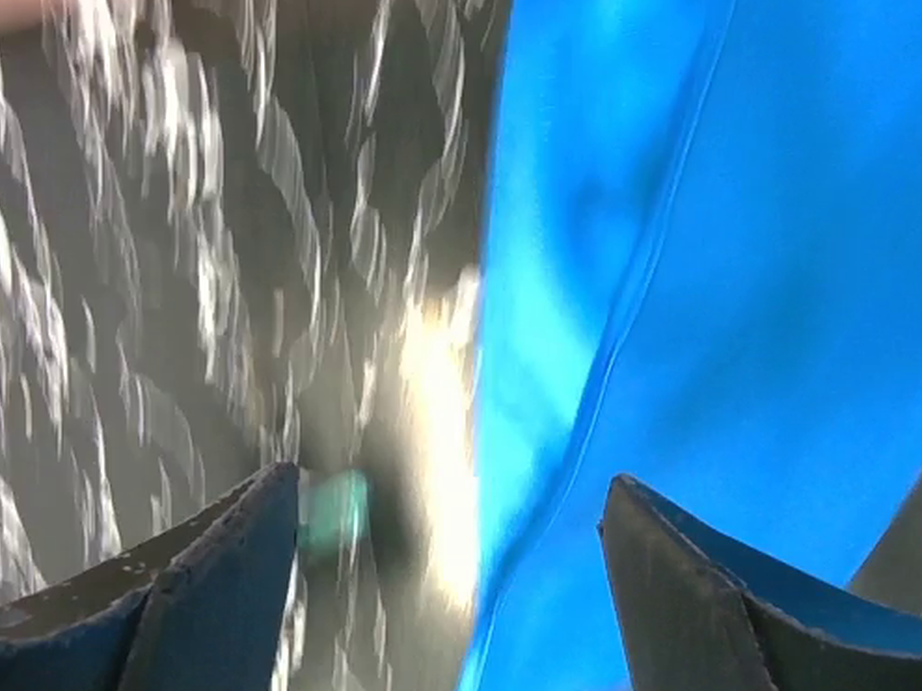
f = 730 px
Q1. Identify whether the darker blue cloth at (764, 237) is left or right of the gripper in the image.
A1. right

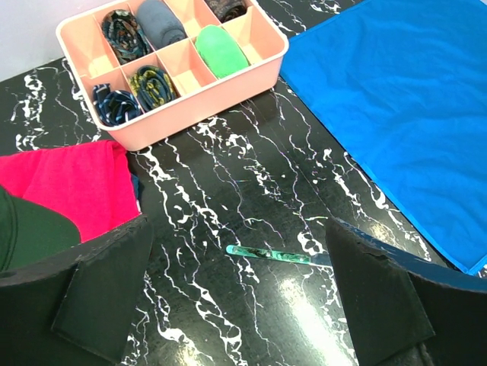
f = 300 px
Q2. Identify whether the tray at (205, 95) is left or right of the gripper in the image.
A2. left

